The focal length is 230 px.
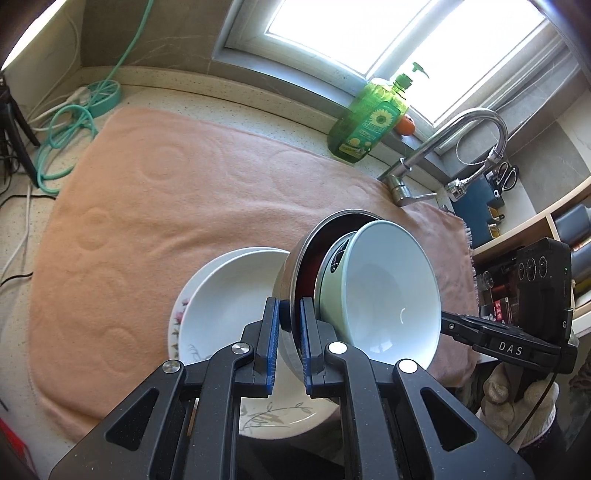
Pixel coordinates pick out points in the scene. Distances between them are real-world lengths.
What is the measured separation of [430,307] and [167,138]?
1.247 ft

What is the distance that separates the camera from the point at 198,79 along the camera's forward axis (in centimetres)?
35.2

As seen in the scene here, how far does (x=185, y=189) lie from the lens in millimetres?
255

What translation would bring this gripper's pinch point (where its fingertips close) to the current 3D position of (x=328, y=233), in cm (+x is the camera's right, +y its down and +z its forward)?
(2.6, -4.3, 2.3)

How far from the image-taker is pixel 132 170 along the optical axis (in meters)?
0.229

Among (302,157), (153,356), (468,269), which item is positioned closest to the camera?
(153,356)

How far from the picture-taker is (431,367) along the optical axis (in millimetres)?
328

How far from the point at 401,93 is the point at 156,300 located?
0.503m

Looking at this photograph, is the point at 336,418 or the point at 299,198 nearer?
the point at 336,418

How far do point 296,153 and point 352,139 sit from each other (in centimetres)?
14.6

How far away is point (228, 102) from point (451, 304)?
682 mm

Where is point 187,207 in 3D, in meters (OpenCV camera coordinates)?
(-0.123, -0.045, 0.248)

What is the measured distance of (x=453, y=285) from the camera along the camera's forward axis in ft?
1.474

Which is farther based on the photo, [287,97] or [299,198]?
[287,97]

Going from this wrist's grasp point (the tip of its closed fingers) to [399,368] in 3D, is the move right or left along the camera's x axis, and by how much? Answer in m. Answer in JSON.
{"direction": "right", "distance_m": 0.038}

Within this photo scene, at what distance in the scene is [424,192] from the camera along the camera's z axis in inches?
25.08

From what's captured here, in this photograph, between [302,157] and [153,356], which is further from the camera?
[302,157]

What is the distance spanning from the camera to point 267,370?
0.071 m

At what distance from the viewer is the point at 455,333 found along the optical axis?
13.8cm

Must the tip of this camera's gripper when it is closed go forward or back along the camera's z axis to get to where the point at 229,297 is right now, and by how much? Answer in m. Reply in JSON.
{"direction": "forward", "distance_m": 0.077}

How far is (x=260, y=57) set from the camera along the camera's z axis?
40.2 centimetres

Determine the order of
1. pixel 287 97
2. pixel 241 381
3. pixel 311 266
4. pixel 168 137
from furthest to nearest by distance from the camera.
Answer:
1. pixel 287 97
2. pixel 168 137
3. pixel 311 266
4. pixel 241 381

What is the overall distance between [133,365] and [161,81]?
518mm

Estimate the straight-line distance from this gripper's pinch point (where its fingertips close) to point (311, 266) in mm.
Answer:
27

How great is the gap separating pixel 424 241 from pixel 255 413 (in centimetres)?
46.7

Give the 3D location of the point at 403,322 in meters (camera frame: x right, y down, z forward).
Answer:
(0.089, 0.061, 0.158)

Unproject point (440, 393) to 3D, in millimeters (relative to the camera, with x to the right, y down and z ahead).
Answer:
(48, 48, 49)
